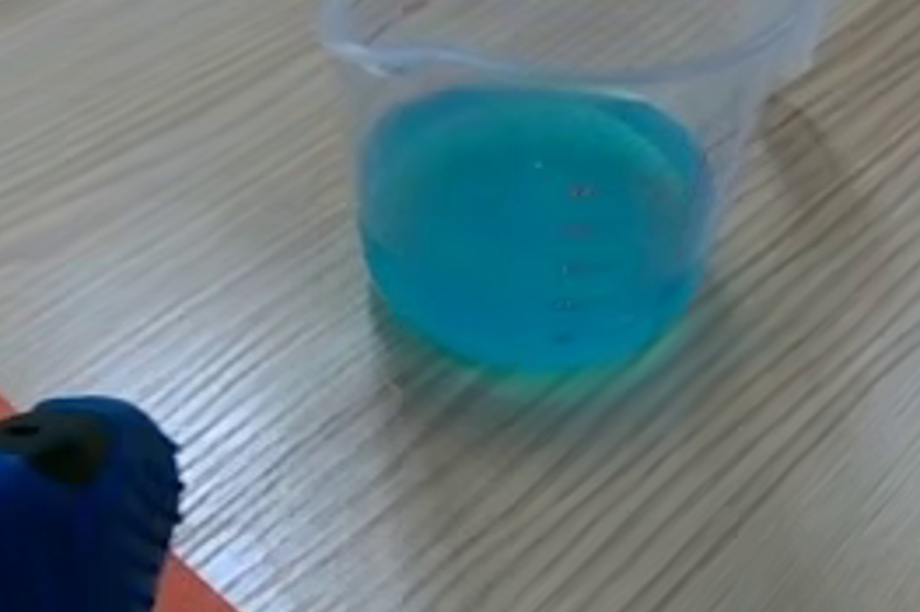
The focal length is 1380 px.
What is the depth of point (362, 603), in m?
0.253
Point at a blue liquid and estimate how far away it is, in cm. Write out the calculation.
Pixel: (533, 222)
Opposite edges: (362, 229), (704, 229)
Apparent span = 704 - 362 = 342 px
True span ~ 6.9 cm
Distance = focal length * true span / apparent span = 1380 * 6.9 / 342 = 27.8 cm
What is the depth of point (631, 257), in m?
0.266
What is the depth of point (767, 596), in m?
0.259
